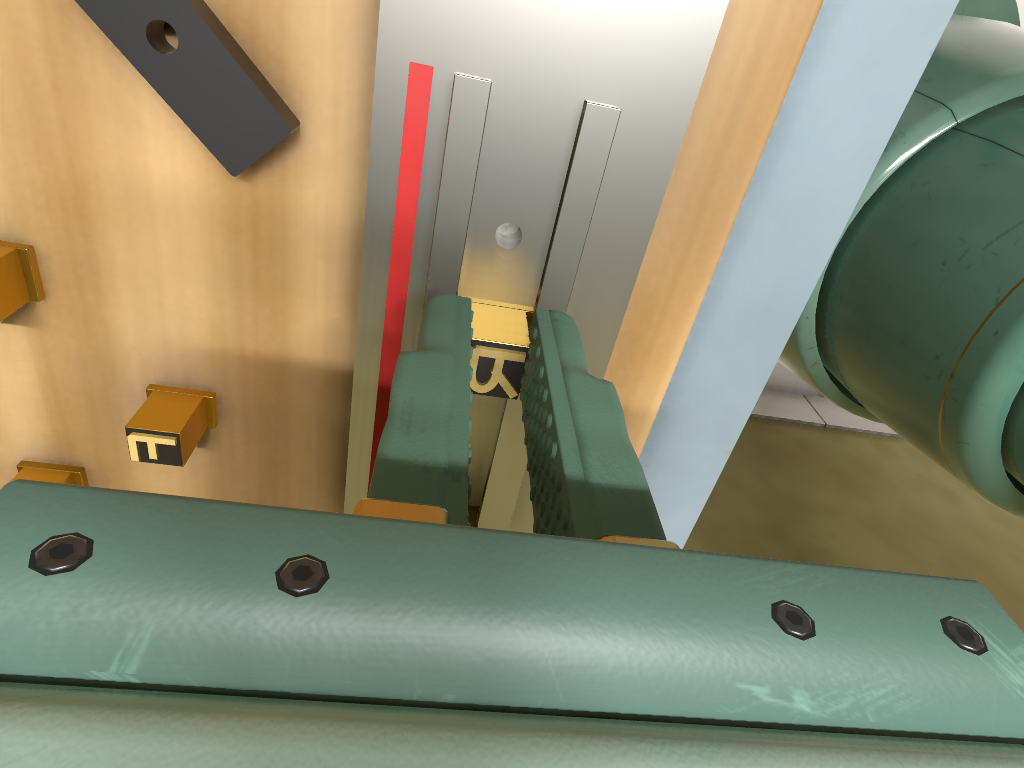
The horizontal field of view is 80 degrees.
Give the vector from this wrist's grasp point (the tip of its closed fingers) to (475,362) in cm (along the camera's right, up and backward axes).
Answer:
(-0.5, -0.6, 0.8)

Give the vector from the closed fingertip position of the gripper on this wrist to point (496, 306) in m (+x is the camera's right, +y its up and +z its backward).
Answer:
(0.000, 0.009, -0.006)

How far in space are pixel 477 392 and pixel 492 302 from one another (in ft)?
0.084

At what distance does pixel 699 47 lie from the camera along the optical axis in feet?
0.429

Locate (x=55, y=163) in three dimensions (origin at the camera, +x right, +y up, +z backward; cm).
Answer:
(-11.6, 5.6, -15.6)

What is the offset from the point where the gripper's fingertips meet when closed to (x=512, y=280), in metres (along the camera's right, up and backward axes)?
(0.004, 0.015, -0.006)

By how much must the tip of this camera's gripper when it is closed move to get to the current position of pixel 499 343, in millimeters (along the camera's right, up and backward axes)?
(1, -2, 9)

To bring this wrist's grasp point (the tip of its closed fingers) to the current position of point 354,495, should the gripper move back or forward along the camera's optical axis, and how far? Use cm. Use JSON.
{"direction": "forward", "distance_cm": 4.4}

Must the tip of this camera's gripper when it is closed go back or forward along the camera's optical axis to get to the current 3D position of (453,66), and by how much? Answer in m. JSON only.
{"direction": "back", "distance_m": 0.022}

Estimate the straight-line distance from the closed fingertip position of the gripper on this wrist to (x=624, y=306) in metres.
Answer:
0.037

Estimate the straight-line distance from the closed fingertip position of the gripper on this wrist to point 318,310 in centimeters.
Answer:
6.2

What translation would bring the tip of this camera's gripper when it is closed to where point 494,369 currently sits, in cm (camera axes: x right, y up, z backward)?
(0.0, -0.8, 0.7)

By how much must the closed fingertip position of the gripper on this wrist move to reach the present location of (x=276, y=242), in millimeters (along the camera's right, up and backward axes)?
(-61, 28, -18)

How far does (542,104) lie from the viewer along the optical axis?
0.445 ft

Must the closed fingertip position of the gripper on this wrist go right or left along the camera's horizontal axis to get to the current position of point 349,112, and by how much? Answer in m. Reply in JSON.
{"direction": "left", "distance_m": 0.037}

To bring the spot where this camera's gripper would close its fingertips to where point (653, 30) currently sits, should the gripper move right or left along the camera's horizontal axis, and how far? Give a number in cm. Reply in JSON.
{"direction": "right", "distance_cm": 3.4}

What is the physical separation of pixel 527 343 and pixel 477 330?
12mm

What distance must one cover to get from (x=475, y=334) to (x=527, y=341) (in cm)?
1.3

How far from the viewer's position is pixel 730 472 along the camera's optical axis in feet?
3.150

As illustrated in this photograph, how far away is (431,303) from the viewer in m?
0.139
